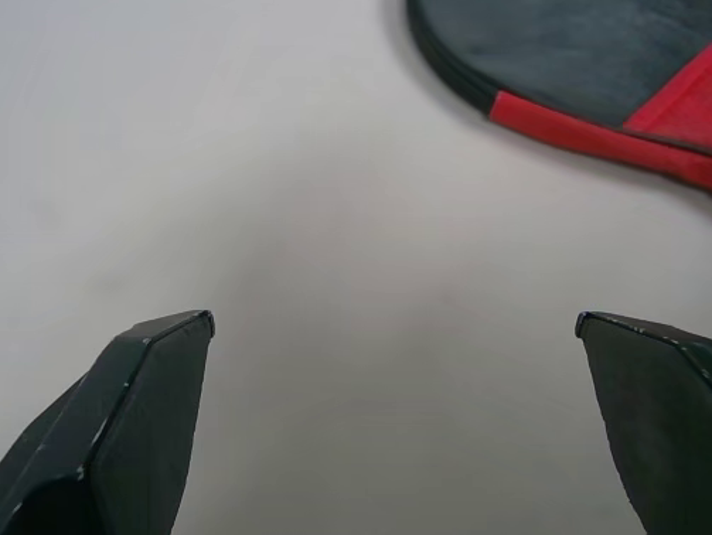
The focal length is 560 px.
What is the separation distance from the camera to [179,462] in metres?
0.081

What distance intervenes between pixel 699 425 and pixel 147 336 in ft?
0.241

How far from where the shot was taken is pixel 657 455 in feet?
0.255

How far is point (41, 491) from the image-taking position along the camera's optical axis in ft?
0.183

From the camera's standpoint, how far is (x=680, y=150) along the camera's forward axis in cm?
22.2

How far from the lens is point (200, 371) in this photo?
0.314 ft

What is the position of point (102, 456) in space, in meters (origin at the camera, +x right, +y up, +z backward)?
(-0.027, -0.021, -0.059)

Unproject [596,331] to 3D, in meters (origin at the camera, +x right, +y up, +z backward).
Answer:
(0.043, -0.011, -0.098)

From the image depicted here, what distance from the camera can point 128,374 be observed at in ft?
0.225

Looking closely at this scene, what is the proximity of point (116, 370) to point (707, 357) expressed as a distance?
0.253ft

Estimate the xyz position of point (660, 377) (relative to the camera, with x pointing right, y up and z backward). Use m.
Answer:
(0.043, -0.016, -0.078)

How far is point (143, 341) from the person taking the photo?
7.5cm

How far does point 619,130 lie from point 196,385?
0.203 metres

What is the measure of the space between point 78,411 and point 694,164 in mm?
237

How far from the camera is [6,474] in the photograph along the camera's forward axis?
5.8cm

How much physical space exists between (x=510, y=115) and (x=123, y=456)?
0.688 feet

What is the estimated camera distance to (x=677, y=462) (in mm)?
73
